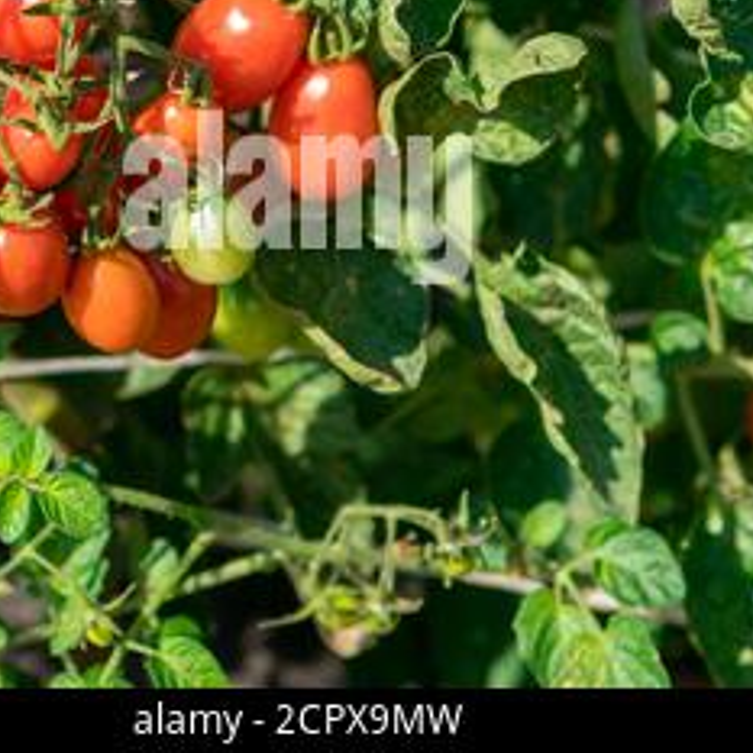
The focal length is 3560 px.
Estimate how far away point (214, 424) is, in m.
1.15
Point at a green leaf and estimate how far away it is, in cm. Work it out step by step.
Pixel: (567, 370)
Endpoints: (509, 260), (635, 515)
Size in pixels = sqrt((635 - 509)^2 + (515 - 260)^2) = 284 px
Physical size ≈ 8.3 cm
Distance from the camera = focal length * physical size / size in pixels = 3560 * 8.3 / 284 = 104.0 cm
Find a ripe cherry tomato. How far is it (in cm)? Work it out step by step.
Pixel: (324, 127)
Endpoints: (318, 198), (334, 63)
Size in pixels = sqrt((334 - 318)^2 + (198 - 63)^2) = 136 px
Physical size ≈ 3.6 cm
Distance from the camera = focal length * physical size / size in pixels = 3560 * 3.6 / 136 = 94.2 cm
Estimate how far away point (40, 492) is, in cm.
98.2
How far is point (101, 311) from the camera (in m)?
0.95
